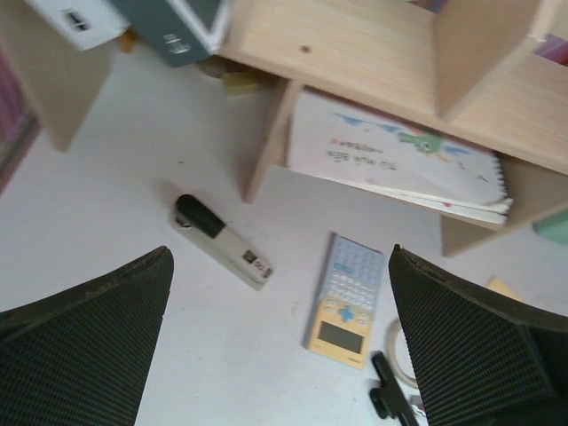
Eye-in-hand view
The TCP must translate sideways to align with the shelf leg at 288,89, by 0.006 metres to the right.
The TCP must translate sideways to align with the calculator, by 0.084 metres to the right.
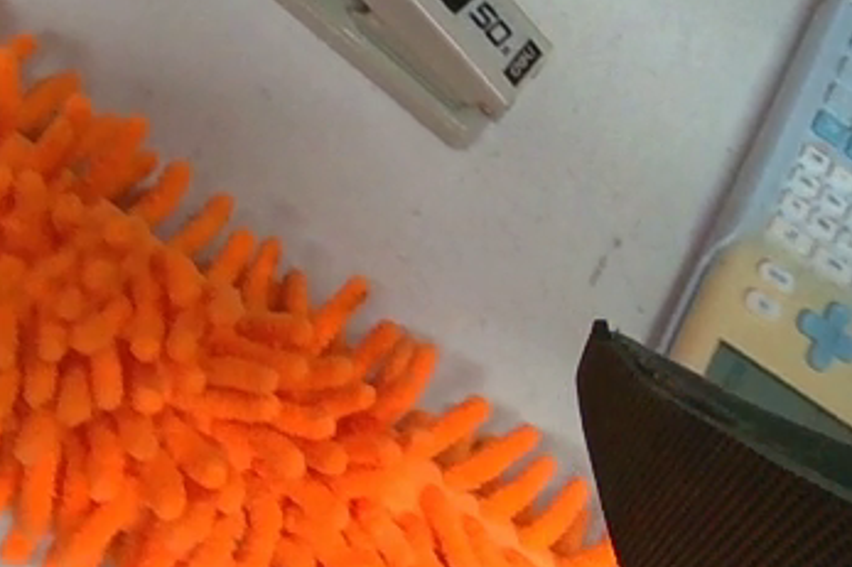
The TCP must translate sideways to align with the calculator, by 0.162 metres to the right.
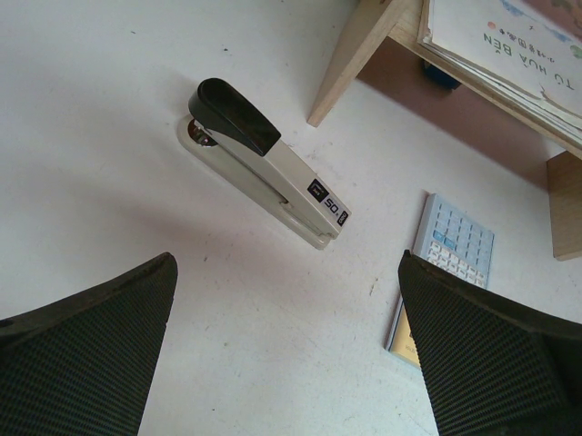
The TCP must translate sideways to align with the stapler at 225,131, by 0.043 metres to the left.
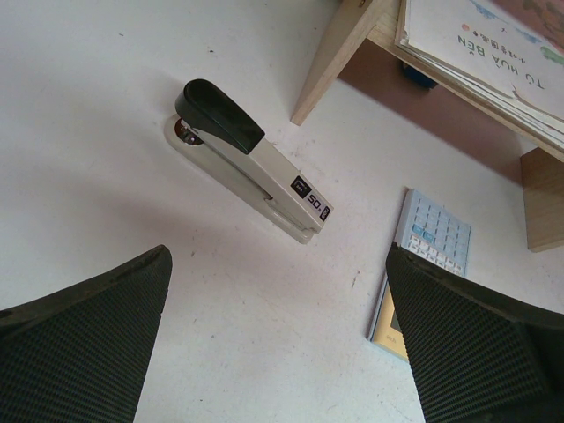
The TCP must translate sideways to align with the stapler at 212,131, by 0.047 metres to the left.
